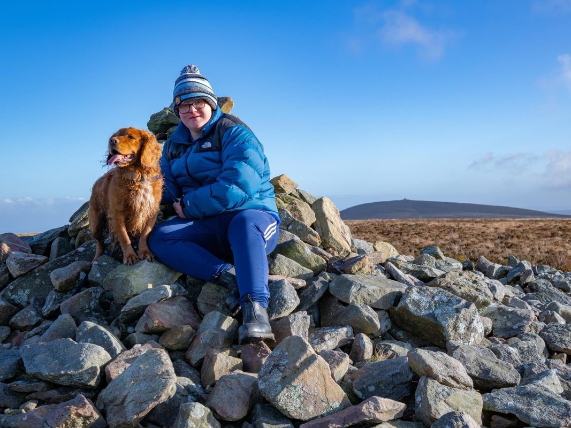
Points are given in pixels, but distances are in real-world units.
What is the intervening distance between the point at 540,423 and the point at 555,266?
17381 millimetres

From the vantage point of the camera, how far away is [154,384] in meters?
3.26

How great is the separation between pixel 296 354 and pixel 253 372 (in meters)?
0.75

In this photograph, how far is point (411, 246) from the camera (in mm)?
24277

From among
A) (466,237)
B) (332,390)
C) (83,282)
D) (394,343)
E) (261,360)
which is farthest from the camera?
(466,237)

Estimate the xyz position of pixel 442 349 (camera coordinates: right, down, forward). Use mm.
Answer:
(1720, 1478, 4772)

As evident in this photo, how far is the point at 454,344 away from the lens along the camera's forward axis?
13.9 ft

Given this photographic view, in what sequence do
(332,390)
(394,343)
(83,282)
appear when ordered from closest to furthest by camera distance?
(332,390) < (394,343) < (83,282)

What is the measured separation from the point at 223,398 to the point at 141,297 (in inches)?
77.3

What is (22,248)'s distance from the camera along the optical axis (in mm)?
7070

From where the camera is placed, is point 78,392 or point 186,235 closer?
point 78,392

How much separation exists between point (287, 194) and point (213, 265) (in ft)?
12.2

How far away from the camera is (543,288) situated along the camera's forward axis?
9.40 meters

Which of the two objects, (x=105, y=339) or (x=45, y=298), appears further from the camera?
(x=45, y=298)

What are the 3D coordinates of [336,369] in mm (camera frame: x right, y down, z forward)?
(420, 1291, 3603)

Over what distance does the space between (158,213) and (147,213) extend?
2.97 feet

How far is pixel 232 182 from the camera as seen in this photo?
515 centimetres

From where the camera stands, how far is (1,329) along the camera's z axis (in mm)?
5319

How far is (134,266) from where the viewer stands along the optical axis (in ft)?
17.2

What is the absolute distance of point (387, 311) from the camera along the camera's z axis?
5174 mm

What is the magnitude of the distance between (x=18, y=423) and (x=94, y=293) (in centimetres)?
214

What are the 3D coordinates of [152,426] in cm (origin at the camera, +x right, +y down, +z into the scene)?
(-100, 159, 326)
